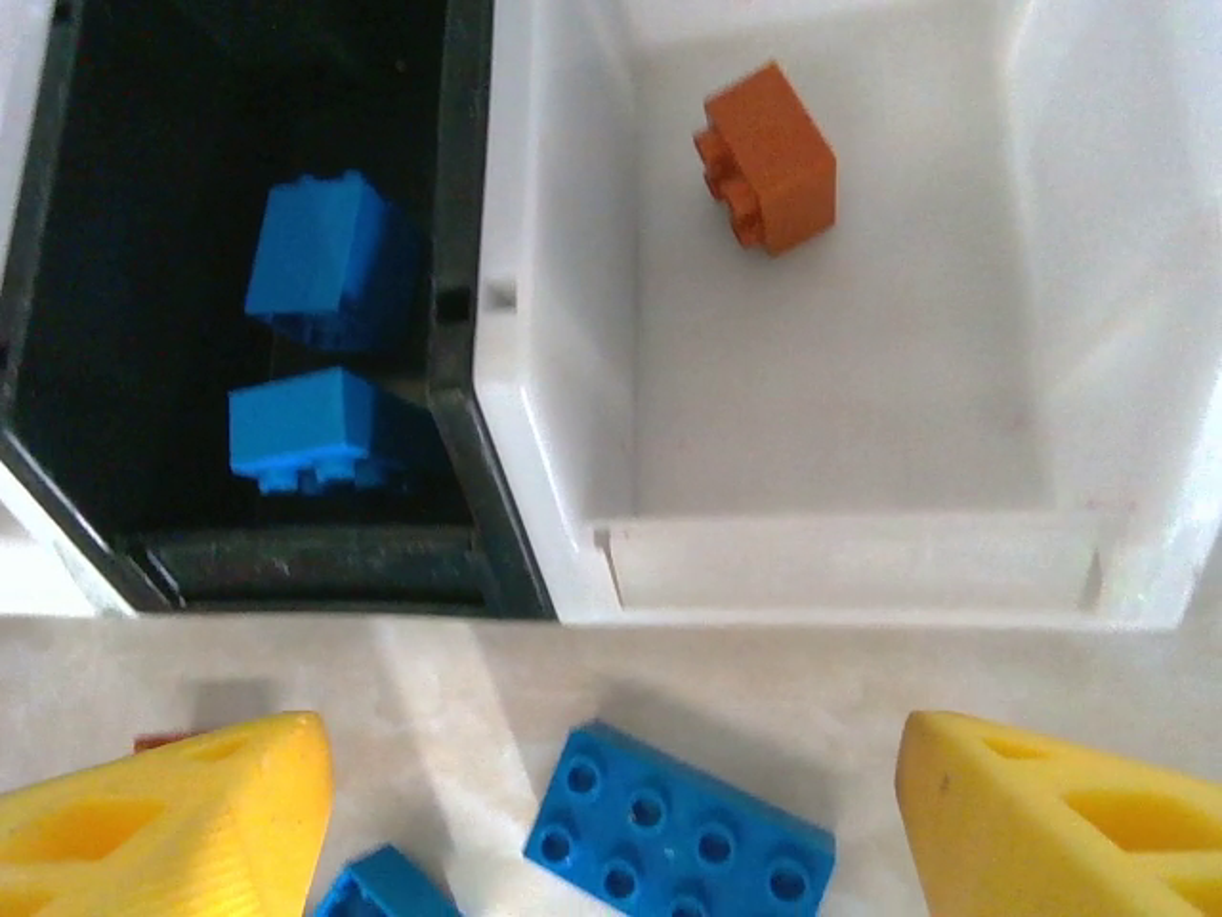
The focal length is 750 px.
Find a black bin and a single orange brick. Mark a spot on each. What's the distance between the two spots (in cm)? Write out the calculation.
Black bin: pixel (327, 562), depth ≈ 17.9 cm
Single orange brick: pixel (774, 161), depth ≈ 17.1 cm
Gap across the image ≈ 14.0 cm
Depth gap = 17.9 - 17.1 = 0.8 cm
Total distance = √(gap across the image² + depth gap²) = √(14.0² + 0.8²) = 14.0 cm
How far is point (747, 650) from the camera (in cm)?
18.6
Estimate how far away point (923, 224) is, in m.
0.19
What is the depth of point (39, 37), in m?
0.18
